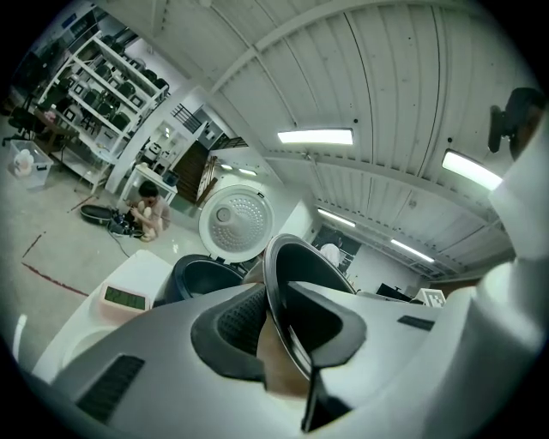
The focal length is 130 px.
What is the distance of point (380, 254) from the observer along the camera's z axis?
11.966 feet

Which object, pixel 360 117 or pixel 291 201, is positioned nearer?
pixel 360 117

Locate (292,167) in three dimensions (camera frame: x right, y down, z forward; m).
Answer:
(0.455, -1.401, 3.383)

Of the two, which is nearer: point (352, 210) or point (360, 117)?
point (360, 117)

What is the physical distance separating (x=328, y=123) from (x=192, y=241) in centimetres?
322.1

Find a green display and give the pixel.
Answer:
(124,297)

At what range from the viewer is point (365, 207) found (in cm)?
283.2

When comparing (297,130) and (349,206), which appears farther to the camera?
(349,206)

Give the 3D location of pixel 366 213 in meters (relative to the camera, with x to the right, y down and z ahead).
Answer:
(2.373, -0.152, 2.971)

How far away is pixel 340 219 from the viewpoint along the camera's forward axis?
328.3 cm

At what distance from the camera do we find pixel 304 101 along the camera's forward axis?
4.731ft

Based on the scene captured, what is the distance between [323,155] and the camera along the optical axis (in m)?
2.262

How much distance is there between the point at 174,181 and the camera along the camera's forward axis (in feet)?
6.003

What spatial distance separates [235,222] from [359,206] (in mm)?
3420

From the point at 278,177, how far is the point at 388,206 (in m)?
3.053

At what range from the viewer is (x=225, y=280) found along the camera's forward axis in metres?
0.385

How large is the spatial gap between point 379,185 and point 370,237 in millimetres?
2273

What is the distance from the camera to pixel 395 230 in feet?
8.710
